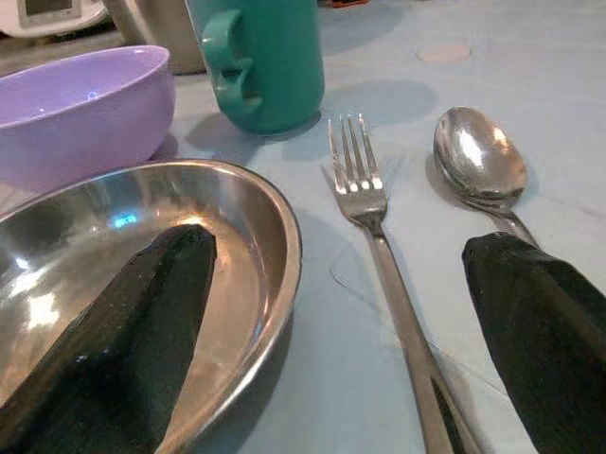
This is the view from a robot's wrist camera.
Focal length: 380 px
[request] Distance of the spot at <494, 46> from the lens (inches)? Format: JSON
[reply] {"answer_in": 13.5}
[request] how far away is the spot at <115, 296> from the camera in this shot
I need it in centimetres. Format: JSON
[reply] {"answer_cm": 6.6}
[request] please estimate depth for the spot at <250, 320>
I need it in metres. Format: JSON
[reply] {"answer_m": 0.145}
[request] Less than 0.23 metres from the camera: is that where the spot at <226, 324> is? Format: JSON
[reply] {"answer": true}
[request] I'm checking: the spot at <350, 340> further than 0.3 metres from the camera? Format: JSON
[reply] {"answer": false}
